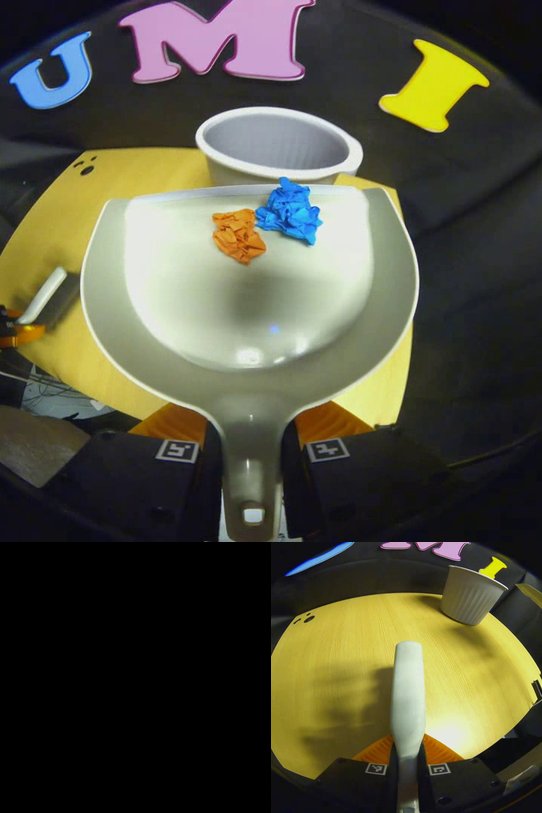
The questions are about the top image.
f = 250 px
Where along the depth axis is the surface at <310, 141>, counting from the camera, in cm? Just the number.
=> 38.0
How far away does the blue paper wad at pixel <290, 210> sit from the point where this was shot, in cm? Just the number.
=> 16.4
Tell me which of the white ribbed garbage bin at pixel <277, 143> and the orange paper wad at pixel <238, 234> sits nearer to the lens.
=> orange paper wad
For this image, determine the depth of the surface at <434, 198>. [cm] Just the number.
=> 56.8
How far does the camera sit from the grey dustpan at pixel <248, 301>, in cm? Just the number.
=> 15.5
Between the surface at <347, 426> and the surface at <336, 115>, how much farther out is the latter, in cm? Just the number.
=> 32.1
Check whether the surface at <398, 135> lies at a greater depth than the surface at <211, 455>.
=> Yep.
